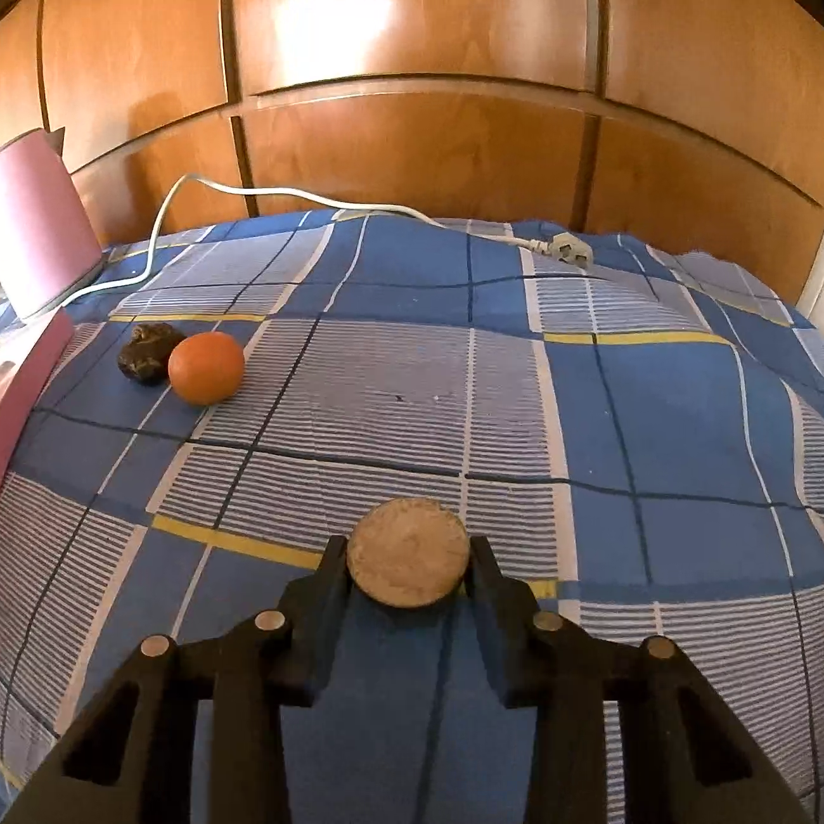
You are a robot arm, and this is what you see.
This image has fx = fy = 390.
Query: Would a finger opening of 0.06 metres be too small for the tan round flat-topped fruit near column 407, row 556?
Result: Nope
Query: Is the tan round flat-topped fruit near column 407, row 556 to the right of the blue checked cloth near column 660, row 450 or to the left of it, in the image?
Result: Left
Query: Seen from the camera, does the tan round flat-topped fruit near column 407, row 556 appear farther or closer than the blue checked cloth near column 660, row 450?
Result: Closer
